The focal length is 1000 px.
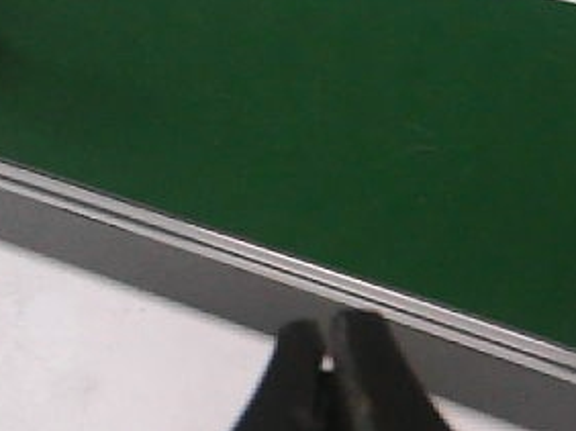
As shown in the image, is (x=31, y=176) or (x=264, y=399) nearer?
(x=264, y=399)

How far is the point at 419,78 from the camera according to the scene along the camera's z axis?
0.380 metres

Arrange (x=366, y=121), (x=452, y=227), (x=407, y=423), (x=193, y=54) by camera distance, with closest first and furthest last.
(x=407, y=423), (x=452, y=227), (x=366, y=121), (x=193, y=54)

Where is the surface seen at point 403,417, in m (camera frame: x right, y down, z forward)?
(0.010, 0.017, 0.089)

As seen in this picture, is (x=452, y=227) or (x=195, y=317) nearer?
(x=452, y=227)

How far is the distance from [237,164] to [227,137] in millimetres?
13

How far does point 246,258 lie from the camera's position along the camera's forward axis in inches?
14.00

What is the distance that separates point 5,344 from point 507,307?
0.207 meters

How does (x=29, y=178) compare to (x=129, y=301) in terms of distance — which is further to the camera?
(x=129, y=301)

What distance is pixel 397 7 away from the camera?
0.402m

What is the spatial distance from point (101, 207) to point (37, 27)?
95mm

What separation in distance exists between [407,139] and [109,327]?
0.478 feet

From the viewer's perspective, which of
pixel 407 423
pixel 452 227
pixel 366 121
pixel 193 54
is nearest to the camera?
pixel 407 423

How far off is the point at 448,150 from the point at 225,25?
0.359 ft

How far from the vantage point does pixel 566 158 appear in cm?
35.3

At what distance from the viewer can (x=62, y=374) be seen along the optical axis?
0.407 m

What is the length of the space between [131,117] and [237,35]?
0.182ft

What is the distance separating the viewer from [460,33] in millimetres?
390

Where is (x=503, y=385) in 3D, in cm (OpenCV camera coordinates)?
(7.4, 5.8, 35.1)

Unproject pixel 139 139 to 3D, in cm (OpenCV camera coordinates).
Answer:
(-5.6, -2.8, 37.9)

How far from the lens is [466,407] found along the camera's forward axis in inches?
14.99

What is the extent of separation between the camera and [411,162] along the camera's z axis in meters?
0.359

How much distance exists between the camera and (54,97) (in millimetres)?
395
